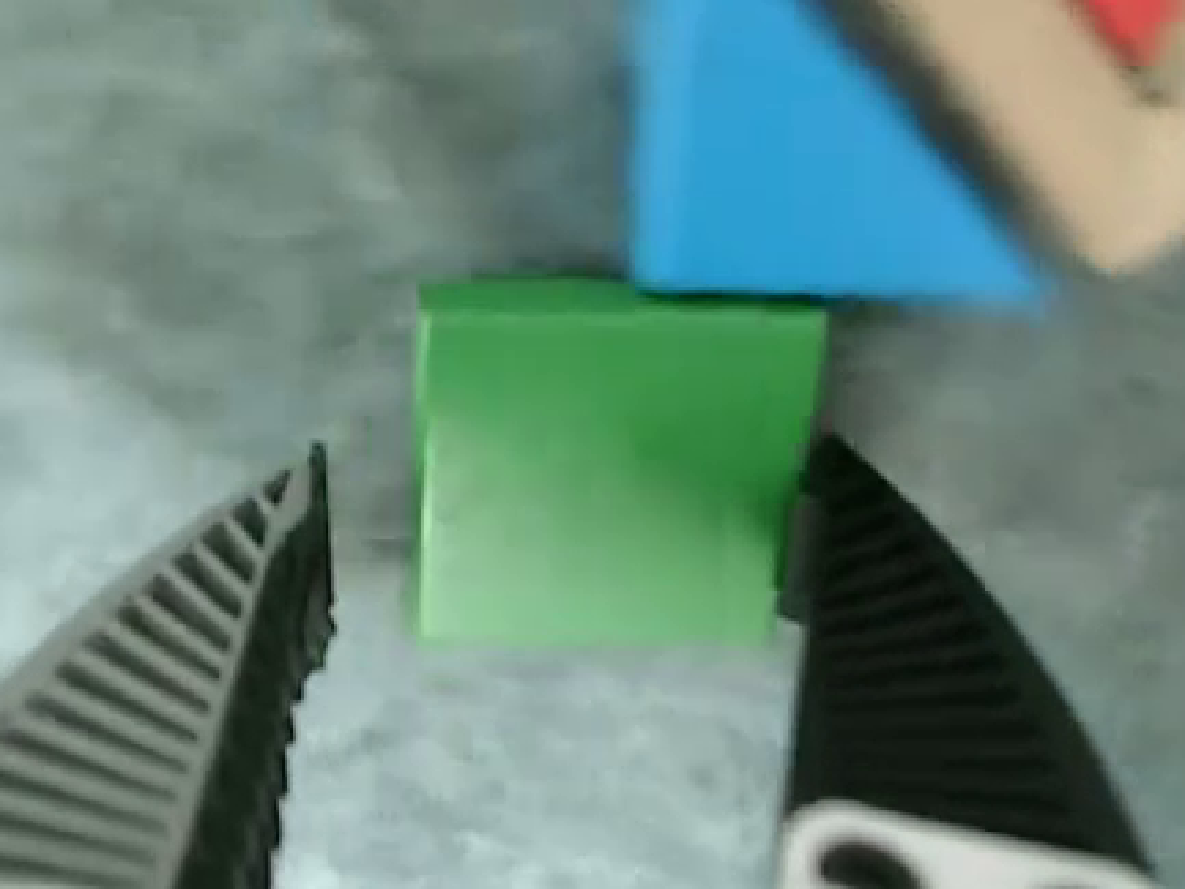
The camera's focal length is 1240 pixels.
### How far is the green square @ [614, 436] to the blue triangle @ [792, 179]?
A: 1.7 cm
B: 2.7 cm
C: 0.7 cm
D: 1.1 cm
B: 2.7 cm

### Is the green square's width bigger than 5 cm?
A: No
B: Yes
A: No

